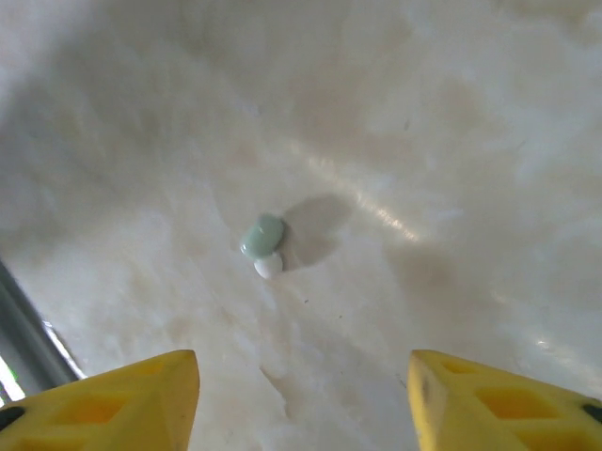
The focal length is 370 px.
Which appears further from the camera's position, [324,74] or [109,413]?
[324,74]

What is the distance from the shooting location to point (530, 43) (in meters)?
0.14

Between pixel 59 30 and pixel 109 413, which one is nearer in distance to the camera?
pixel 109 413

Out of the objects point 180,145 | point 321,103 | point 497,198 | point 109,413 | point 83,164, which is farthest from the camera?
point 83,164

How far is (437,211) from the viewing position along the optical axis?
0.15 metres

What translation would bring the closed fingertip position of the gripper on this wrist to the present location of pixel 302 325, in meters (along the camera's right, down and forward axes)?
(0.000, 0.007, 0.069)

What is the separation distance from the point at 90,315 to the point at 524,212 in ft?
0.72

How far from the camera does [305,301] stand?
6.41 inches

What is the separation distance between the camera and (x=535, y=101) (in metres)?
0.14

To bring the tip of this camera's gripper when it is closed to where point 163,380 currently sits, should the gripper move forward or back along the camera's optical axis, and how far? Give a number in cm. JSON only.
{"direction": "back", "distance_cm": 1.9}

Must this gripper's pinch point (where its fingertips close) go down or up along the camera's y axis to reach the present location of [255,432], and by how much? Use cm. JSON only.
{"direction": "down", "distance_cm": 5.7}

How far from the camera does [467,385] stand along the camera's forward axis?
0.07 m

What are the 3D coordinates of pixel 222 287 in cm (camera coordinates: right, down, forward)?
(-3.8, 2.8, 17.8)

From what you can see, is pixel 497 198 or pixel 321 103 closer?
pixel 497 198

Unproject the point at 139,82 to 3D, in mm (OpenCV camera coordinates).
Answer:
(-91, -83, 206)

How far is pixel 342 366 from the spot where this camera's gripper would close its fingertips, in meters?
0.07

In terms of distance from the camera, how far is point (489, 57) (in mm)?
142

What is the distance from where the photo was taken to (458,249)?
14.2 cm

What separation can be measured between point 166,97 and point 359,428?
188mm

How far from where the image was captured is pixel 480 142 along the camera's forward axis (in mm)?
142

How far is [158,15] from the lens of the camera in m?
0.20

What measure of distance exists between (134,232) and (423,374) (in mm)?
169

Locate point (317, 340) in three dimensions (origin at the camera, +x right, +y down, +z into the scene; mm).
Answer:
(7, 48, 160)

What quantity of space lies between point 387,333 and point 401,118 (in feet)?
0.29

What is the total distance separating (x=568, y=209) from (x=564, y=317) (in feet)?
0.12

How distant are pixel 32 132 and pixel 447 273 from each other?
0.26m

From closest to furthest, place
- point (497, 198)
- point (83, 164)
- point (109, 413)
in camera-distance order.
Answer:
point (109, 413) → point (497, 198) → point (83, 164)
